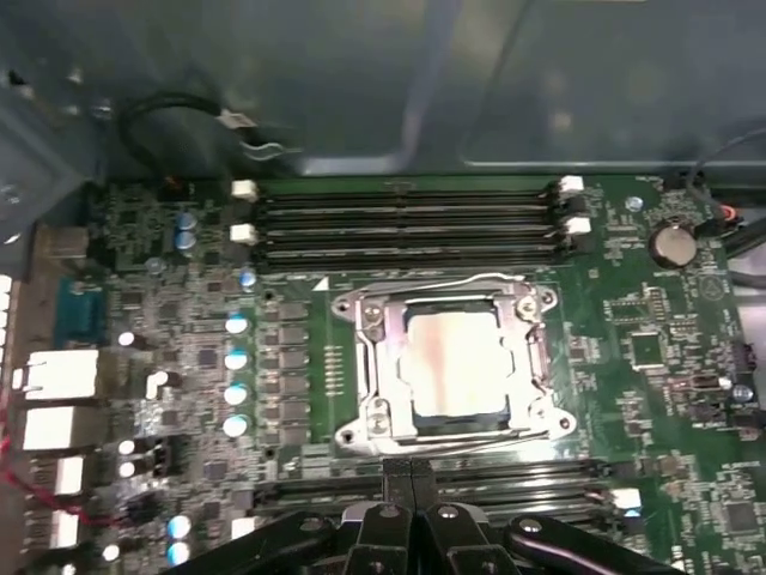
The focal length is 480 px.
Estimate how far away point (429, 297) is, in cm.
21.1
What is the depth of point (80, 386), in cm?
16.7
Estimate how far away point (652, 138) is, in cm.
21.1
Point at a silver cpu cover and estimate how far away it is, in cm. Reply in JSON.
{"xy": [453, 356], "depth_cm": 20.1}
